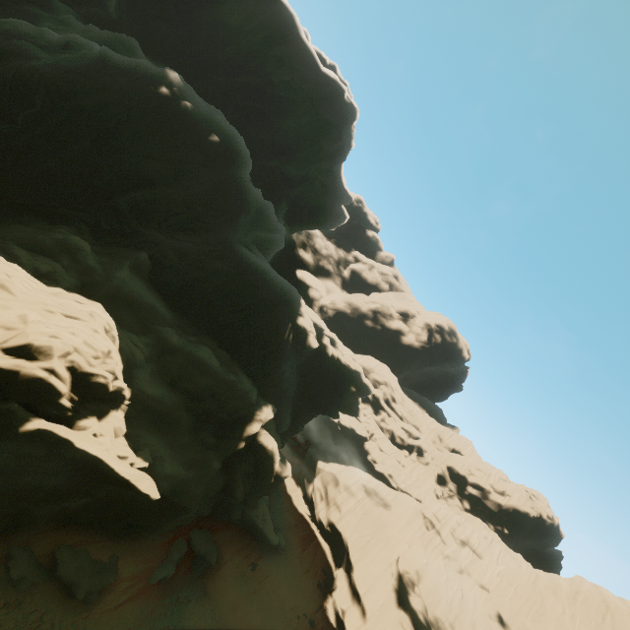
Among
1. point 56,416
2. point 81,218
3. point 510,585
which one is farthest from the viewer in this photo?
point 510,585

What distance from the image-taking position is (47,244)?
59.8ft

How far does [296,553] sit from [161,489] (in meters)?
25.7

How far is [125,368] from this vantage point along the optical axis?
17266mm

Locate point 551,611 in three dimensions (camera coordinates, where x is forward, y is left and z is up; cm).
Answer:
(2942, -2211, -2772)

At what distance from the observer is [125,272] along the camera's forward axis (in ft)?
71.2

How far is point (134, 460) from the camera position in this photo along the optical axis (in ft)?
51.4

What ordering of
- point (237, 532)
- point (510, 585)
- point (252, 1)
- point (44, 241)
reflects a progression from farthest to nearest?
point (252, 1) > point (510, 585) > point (237, 532) > point (44, 241)

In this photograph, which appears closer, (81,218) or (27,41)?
(27,41)

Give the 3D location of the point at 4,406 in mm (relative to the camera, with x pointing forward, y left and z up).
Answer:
(10875, 10722, -3144)

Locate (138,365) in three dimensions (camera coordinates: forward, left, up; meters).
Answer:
(18.62, 10.45, -3.00)

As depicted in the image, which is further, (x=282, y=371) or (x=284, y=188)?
(x=284, y=188)

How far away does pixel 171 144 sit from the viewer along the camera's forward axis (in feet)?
78.0

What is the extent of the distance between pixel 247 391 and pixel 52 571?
48.7ft

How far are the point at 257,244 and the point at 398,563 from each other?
4046cm

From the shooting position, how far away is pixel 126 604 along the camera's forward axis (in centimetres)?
1825

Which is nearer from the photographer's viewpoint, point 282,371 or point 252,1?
point 282,371

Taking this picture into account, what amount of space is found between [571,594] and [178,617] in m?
38.3

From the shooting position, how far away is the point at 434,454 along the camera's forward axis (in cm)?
5631

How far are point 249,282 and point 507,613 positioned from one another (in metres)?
40.1

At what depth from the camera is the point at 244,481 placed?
2498cm

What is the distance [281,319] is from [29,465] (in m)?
21.9

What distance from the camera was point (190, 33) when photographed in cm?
3647
